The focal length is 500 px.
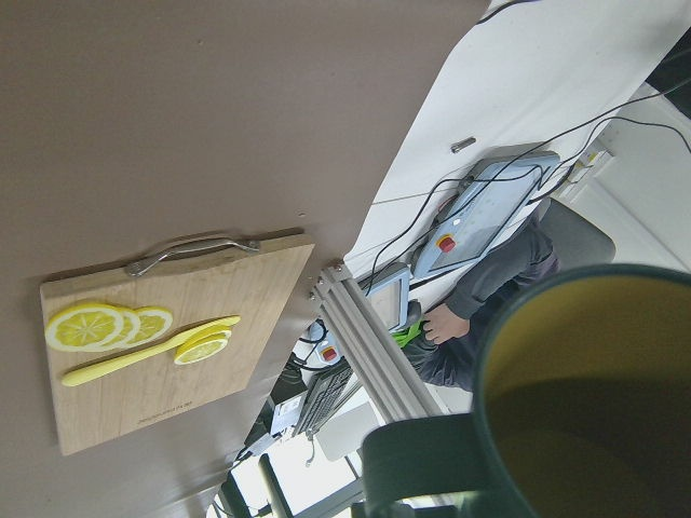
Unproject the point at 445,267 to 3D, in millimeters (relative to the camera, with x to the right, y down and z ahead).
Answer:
(207, 10, 1047)

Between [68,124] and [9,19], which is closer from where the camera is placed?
[9,19]

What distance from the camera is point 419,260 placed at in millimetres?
959

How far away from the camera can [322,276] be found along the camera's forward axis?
23.06 inches

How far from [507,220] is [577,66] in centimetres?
34.7

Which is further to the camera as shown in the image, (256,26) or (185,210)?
(185,210)

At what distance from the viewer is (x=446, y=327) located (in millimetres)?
1332

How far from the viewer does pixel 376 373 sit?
54.0 centimetres

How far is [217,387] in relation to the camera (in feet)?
2.204

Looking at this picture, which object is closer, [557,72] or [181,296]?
[181,296]

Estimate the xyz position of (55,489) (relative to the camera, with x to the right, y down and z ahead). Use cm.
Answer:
(-40.5, 31.8, 69.7)

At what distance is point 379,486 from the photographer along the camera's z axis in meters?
0.125

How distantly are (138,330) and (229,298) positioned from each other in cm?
9.1

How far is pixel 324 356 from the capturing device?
106.1 centimetres

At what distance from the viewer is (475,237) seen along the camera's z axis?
1.012 meters

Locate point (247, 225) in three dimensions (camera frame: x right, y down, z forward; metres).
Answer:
(-0.088, -0.033, 0.450)

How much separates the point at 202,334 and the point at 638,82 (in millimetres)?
902

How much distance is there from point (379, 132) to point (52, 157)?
0.841 feet

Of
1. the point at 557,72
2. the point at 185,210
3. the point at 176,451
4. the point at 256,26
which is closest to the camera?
the point at 256,26

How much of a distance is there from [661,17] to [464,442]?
90.4cm

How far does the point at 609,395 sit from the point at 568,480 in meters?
0.035

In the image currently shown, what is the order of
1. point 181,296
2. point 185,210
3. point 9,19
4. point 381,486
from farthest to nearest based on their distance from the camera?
point 181,296 > point 185,210 > point 9,19 > point 381,486

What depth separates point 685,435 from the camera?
16.3 centimetres
